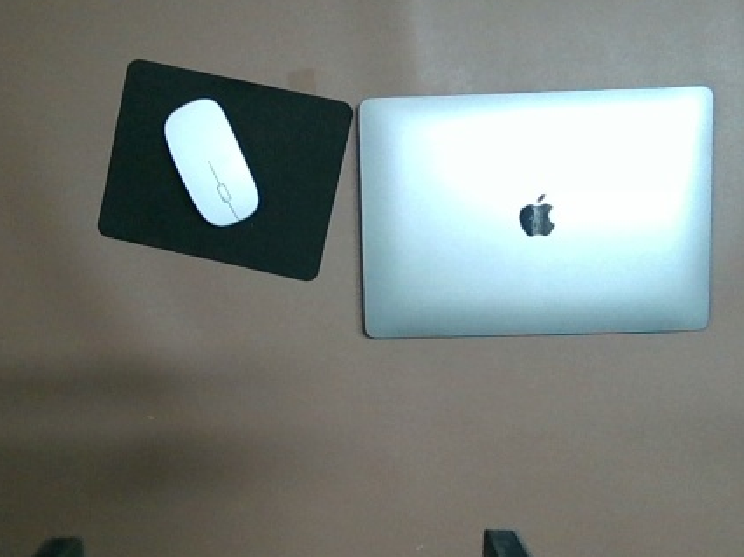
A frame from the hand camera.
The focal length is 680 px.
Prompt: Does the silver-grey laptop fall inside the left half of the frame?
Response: No.

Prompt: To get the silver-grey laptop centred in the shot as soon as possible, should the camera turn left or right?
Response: Right.

